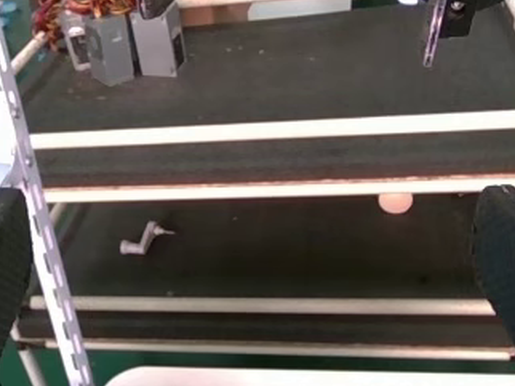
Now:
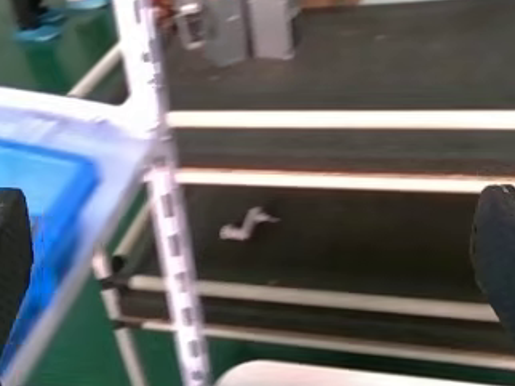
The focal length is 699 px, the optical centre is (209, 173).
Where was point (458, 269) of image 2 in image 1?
[341, 268]
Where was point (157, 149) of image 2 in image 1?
[20, 173]
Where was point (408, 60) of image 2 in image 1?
[285, 73]
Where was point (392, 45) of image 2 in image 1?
[271, 59]
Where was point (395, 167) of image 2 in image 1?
[271, 175]
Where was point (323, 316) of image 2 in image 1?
[220, 321]
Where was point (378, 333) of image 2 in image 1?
[271, 334]
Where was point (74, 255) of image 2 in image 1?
out of view
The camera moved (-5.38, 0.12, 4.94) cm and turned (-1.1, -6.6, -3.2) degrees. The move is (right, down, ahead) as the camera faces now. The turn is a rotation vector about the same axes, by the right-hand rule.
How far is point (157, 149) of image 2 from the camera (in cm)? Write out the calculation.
Match in image 1: (20, 173)
Lens distortion: small
Corrected for the turn = (20, 173) rotated by (1.1, 6.6, 3.2) degrees = (105, 152)
Parallax in x = 105 - 157 = -52 px
Pixels from centre = 105 - 209 = -104 px
Depth = (focal length * move right - pixels from centre * move ahead) / parallax = (699 * (-5.38) - (-104) * 4.94) / (-52) = (-3760.62 - (-513.76)) / (-52) = -3246.86 / (-52) = 62.4 cm
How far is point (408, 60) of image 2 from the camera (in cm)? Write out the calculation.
Match in image 1: (285, 73)
Lens distortion: small
Corrected for the turn = (285, 73) rotated by (1.1, 6.6, 3.2) degrees = (374, 64)
Parallax in x = 374 - 408 = -34 px
Pixels from centre = 374 - 209 = 165 px
Depth = (focal length * move right - pixels from centre * move ahead) / parallax = (699 * (-5.38) - 165 * 4.94) / (-34) = (-3760.62 - 815.1) / (-34) = -4575.72 / (-34) = 134.6 cm
